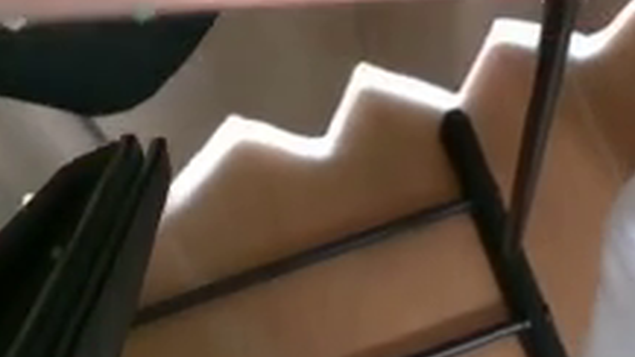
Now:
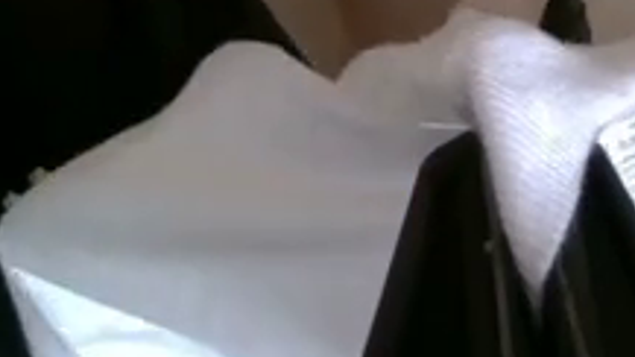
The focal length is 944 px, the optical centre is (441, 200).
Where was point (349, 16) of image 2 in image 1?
out of view
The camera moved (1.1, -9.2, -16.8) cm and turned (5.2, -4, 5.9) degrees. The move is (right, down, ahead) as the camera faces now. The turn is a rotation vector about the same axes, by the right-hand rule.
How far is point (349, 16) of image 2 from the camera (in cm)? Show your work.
Match in image 1: out of view, so can't triangulate
Depth by eye ≈ 89.0 cm
